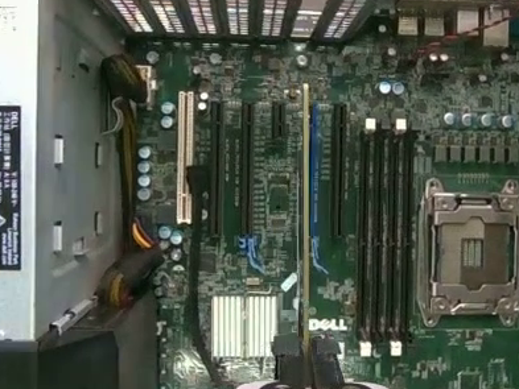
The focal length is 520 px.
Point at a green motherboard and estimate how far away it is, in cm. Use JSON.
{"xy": [329, 136], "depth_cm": 35.5}
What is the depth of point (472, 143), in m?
0.36
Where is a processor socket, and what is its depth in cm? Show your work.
Position in the image: (473, 261)
Edge pixels: (470, 314), (474, 194)
Size in pixels = sqrt((474 - 470)**2 + (314 - 194)**2) = 120 px
Real size ~ 8.3 cm
Distance = focal length * real size / size in pixels = 520 * 8.3 / 120 = 36.0 cm
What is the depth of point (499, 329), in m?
0.36
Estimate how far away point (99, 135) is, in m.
0.29
